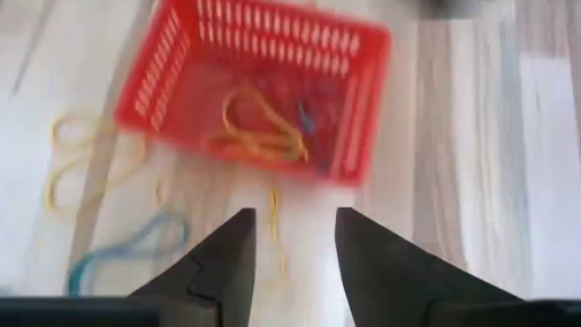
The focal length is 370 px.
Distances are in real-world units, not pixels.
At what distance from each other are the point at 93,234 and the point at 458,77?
301 millimetres

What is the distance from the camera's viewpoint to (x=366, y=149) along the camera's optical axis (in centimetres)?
23.0

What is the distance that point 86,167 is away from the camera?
0.254 meters

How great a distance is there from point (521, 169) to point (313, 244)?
6.74 inches

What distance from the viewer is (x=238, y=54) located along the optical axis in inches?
11.25

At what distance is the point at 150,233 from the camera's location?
249mm

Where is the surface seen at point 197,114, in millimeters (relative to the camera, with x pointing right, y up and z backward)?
(-70, 36, -274)

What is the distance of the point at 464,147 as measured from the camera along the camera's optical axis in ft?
0.968

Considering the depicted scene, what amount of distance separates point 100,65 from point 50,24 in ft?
0.184

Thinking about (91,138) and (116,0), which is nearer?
(91,138)

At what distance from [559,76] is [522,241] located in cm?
14.5

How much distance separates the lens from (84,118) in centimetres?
26.4

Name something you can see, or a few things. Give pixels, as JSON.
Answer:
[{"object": "orange band", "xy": [261, 127]}, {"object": "red mesh bin", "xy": [180, 52]}]

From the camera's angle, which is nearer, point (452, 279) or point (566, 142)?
point (452, 279)

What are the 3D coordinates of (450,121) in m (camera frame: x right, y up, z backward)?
(0.124, 0.033, -0.300)

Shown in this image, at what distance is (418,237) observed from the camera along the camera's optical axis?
27.2 centimetres

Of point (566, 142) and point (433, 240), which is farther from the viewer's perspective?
point (566, 142)

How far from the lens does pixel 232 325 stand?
0.225 feet
